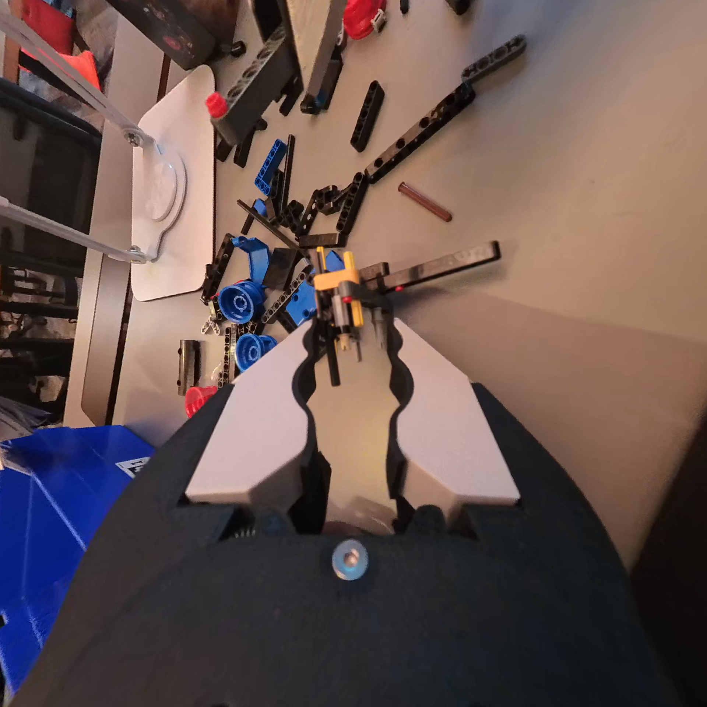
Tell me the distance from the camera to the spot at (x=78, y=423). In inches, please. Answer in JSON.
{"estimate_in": 18.5}
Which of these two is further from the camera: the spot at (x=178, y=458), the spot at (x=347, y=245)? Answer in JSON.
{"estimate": "spot at (x=347, y=245)"}
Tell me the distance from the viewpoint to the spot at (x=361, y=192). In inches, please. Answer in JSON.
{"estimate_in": 7.7}
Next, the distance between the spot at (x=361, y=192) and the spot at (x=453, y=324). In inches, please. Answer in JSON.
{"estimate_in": 4.2}
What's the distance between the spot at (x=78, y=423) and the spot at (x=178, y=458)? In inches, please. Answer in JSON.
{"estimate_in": 22.3}
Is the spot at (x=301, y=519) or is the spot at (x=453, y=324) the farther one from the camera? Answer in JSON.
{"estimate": "spot at (x=301, y=519)"}
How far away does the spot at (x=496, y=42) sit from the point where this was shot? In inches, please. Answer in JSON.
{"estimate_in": 6.2}
